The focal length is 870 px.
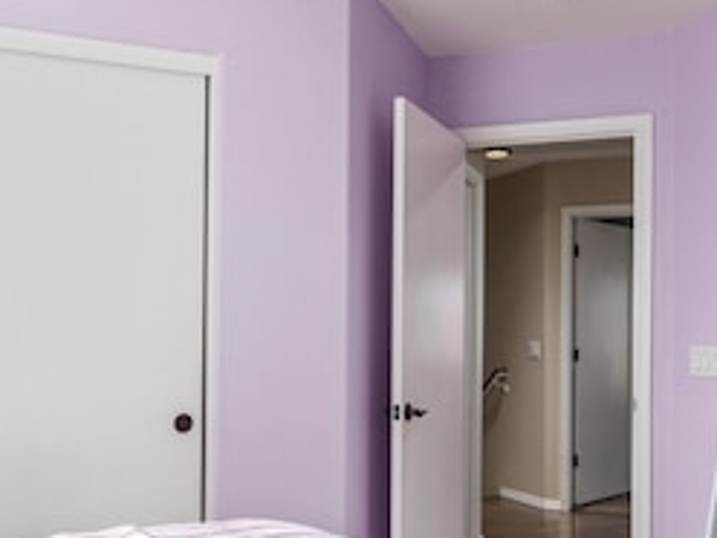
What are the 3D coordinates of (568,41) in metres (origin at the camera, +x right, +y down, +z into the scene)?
(0.88, -0.94, 3.73)

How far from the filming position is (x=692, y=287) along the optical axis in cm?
344

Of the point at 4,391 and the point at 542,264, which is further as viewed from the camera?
the point at 542,264

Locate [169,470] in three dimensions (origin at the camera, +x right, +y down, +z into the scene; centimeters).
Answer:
(-59, 64, 270)

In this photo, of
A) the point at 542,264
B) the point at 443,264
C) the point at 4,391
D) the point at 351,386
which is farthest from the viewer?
the point at 542,264

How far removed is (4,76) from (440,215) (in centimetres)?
167

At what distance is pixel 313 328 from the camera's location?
2908 mm

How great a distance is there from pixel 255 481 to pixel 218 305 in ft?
1.91

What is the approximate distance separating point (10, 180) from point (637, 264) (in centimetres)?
243

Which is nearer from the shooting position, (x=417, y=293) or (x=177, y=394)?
(x=177, y=394)

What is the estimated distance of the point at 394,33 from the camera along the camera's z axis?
3546 millimetres

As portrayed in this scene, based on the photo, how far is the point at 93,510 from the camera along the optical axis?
2598 mm

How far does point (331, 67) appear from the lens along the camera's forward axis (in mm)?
2991

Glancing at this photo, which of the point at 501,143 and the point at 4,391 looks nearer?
the point at 4,391

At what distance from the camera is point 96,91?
269cm

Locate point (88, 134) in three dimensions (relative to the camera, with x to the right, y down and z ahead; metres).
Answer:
(-0.82, -0.40, 2.68)

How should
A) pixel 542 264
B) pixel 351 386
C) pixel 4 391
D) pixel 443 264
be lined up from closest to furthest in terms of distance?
1. pixel 4 391
2. pixel 351 386
3. pixel 443 264
4. pixel 542 264

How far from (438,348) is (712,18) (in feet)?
5.41

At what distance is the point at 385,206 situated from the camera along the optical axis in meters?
3.36

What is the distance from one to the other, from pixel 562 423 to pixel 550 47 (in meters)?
2.88

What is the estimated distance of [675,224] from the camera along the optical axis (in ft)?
11.6

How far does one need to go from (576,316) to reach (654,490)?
8.16 ft

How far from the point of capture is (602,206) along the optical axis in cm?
579
